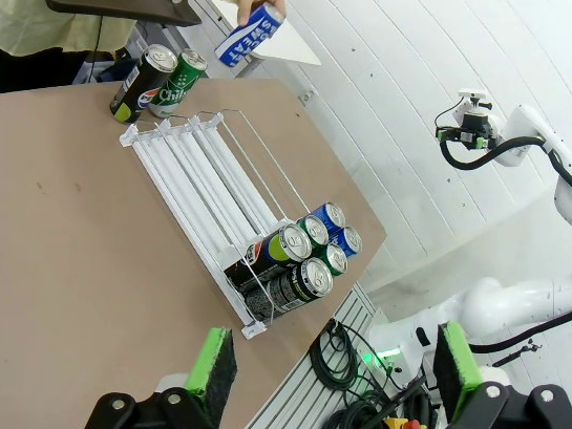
Prompt: How far away does the point at (130, 290) sit from the point where this was shot, in inches?
Response: About 18.0 inches

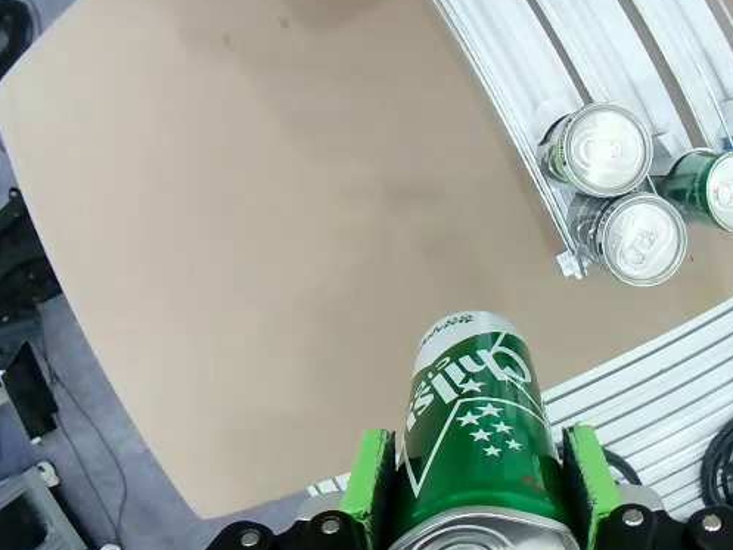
Prompt: How far away does the green can seen at (475, 428) sit from the point where this was shot, in inches?
Response: About 5.0 inches

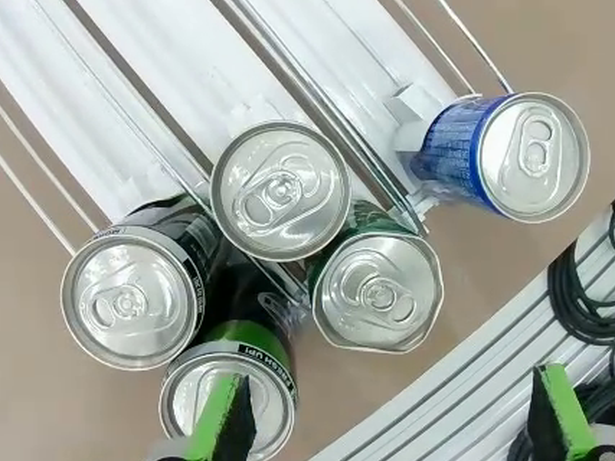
Prompt: How far away does the point at (236, 424) sit from the point where this was shot, in inches?
Response: About 5.0 inches

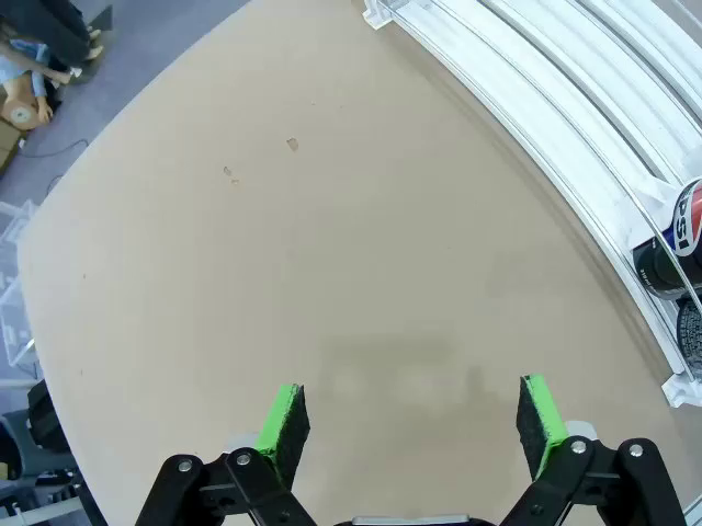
Prompt: How far away does the black Pepsi can seen at (655, 270) sit from the point where this was shot, in inches?
Response: About 7.0 inches

